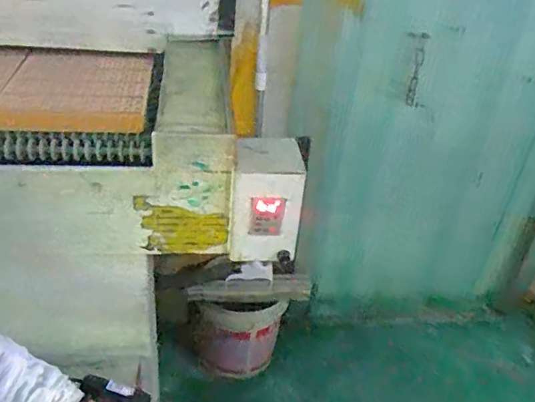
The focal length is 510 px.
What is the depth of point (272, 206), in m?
0.949
